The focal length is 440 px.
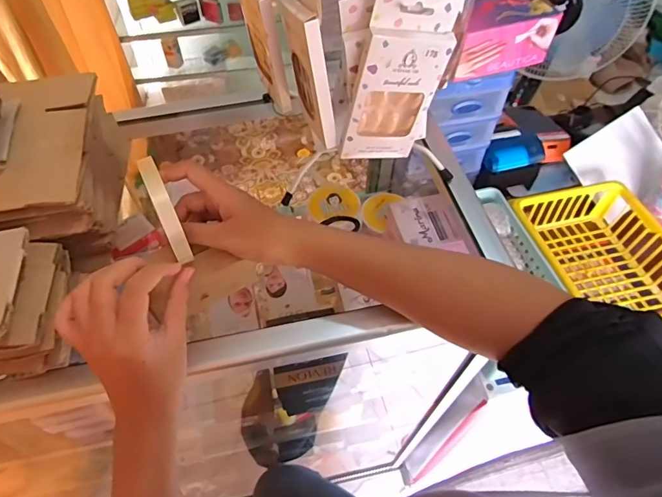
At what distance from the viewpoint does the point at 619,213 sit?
758mm

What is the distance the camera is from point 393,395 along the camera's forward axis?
141.6 cm

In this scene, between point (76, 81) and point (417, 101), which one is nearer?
point (417, 101)

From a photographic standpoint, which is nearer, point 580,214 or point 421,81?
point 421,81

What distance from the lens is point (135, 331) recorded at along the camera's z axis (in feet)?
1.03

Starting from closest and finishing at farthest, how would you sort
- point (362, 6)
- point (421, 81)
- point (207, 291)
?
point (362, 6)
point (421, 81)
point (207, 291)

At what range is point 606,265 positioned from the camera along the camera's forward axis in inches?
29.15

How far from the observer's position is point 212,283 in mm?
414

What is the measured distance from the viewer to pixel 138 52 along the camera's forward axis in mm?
2077

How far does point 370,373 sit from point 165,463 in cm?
113.7

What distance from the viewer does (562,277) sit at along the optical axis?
0.65 m

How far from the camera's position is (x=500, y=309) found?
36.8cm

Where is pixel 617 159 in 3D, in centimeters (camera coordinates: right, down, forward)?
(53.8, -16.8, 86.3)

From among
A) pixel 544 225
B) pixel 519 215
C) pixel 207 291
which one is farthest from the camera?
pixel 544 225

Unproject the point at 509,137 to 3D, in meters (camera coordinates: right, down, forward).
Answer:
(0.309, -0.193, 0.786)

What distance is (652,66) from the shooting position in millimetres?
2148

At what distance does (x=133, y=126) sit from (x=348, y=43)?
1.157 feet

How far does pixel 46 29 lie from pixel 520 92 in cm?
138.6

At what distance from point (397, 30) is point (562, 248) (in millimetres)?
564

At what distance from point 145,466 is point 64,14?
4.485 ft

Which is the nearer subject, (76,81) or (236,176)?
(76,81)

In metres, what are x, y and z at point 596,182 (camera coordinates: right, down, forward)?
(0.455, -0.113, 0.786)

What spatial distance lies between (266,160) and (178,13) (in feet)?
2.17
